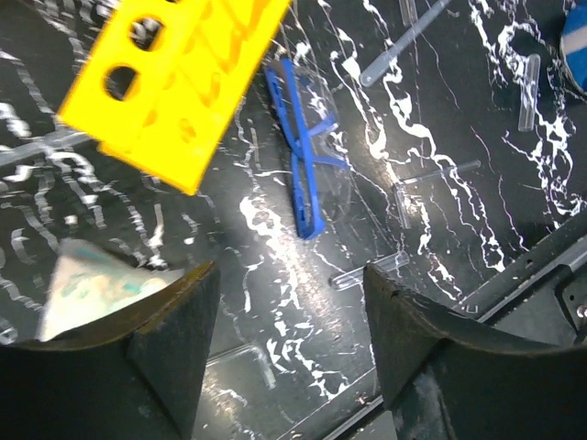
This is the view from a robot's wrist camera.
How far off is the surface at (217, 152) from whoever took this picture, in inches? 11.8 in
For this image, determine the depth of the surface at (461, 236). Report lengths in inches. 14.1 in
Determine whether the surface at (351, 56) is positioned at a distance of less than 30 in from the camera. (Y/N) Y
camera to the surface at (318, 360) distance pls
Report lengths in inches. 13.0 in
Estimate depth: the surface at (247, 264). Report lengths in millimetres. 309 mm
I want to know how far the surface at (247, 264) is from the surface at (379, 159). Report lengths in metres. 0.155 m
